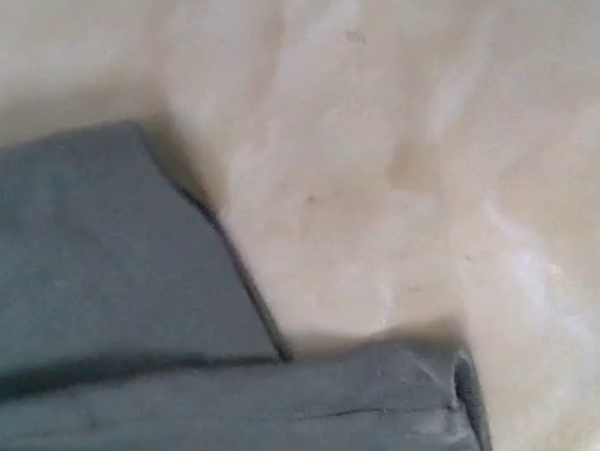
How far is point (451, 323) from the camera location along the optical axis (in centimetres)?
16.4

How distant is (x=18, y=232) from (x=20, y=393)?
0.164ft

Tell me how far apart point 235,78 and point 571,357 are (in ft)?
0.333

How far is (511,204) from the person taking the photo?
0.152 meters

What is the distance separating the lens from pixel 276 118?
0.542ft

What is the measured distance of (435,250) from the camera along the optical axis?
160 millimetres

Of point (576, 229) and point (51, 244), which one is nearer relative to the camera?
point (576, 229)

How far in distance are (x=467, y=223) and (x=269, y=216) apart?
0.158ft

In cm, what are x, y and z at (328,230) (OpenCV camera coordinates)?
(0.7, 0.1, 16.8)

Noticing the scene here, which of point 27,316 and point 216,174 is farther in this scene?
point 27,316

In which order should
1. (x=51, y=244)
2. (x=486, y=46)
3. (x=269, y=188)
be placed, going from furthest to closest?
(x=51, y=244)
(x=269, y=188)
(x=486, y=46)

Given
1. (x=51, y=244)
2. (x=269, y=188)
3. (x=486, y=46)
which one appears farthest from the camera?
(x=51, y=244)

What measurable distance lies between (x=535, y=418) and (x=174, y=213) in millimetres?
102

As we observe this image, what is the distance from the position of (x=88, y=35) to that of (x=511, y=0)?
0.103 m

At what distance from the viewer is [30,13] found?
0.591 ft

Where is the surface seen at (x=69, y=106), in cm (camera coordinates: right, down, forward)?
(-6.1, -3.2, 18.3)

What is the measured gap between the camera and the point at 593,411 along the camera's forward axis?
15.7 centimetres

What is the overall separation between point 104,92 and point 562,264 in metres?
0.120

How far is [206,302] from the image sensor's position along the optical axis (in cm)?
18.2

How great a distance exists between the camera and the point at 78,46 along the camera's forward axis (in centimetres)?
17.8

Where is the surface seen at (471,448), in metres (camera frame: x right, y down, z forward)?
(0.042, 0.055, 0.168)

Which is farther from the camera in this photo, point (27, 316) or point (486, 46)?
point (27, 316)

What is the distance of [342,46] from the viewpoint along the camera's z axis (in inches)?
6.13
